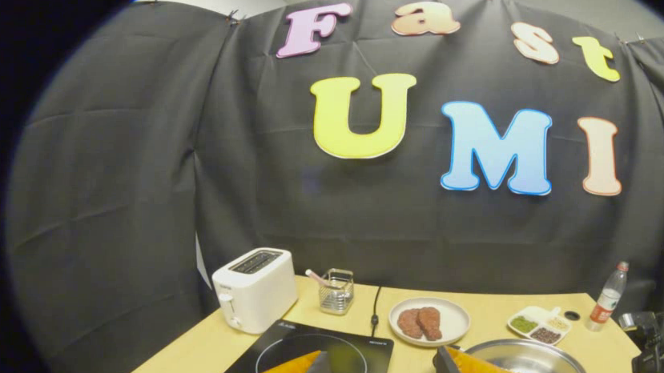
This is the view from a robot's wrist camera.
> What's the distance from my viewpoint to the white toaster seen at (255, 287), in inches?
Approximately 21.6 inches.
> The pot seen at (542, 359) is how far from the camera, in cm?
Around 27.2 centimetres.
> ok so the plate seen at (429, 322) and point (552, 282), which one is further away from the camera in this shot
Point (552, 282).
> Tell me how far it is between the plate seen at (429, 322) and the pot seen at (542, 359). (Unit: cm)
The distance is about 31.7 centimetres.
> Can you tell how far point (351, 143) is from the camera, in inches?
Roughly 33.1 inches from the viewpoint.
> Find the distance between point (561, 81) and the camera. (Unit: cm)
The depth is 58.6 centimetres.
